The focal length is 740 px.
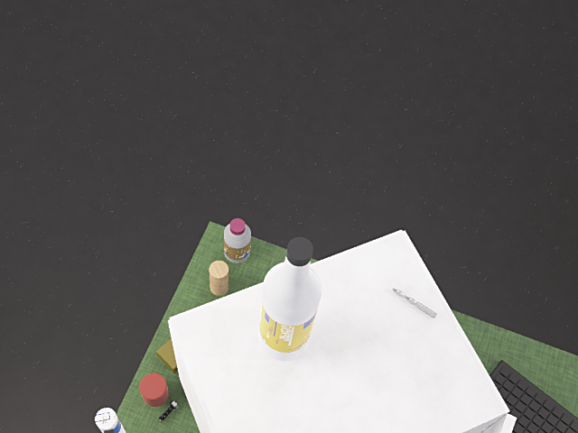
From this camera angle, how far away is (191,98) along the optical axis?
275.4 centimetres

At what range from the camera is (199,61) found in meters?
2.841

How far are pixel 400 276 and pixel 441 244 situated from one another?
4.574 feet

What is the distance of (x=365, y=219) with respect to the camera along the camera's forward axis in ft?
8.394

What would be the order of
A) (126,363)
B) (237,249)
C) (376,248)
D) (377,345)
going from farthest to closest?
(126,363) → (237,249) → (376,248) → (377,345)

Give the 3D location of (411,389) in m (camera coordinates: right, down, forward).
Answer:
(0.178, 0.252, 1.093)

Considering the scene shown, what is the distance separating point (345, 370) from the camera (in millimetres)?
1099

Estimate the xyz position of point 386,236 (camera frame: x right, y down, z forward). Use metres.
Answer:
(0.159, 0.033, 1.212)

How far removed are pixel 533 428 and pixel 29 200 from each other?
179.9cm

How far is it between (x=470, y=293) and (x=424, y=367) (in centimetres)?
140.0

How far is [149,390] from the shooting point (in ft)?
4.329

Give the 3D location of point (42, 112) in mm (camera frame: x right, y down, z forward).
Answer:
(-900, -382, 2680)

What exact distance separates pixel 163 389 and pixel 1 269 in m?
1.277

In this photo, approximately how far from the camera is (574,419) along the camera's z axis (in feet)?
4.573

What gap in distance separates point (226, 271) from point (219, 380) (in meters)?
0.355

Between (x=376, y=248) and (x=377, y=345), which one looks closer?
(x=377, y=345)

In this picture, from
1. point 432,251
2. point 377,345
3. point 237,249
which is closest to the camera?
point 377,345

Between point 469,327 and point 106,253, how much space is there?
1.351m

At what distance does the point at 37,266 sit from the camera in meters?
2.388

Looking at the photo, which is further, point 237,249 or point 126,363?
point 126,363

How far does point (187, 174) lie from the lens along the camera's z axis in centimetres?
259.5

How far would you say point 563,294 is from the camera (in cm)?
247.6
